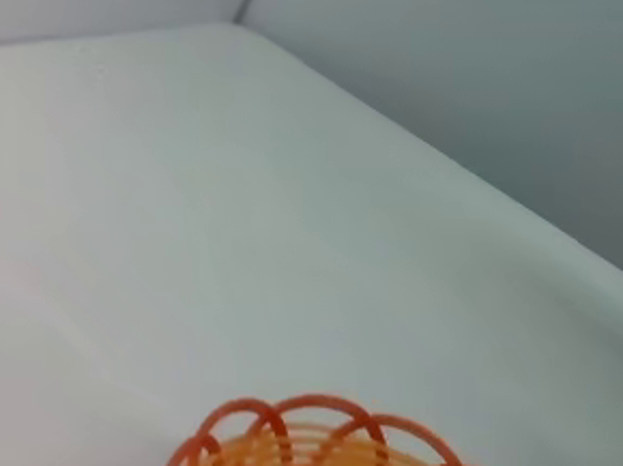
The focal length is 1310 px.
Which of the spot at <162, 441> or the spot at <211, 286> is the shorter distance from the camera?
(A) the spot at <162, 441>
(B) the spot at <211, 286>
A

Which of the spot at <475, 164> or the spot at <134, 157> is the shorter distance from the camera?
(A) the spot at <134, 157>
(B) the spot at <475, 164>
A

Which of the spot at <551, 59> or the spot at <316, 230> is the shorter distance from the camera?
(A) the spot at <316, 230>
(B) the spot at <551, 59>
A

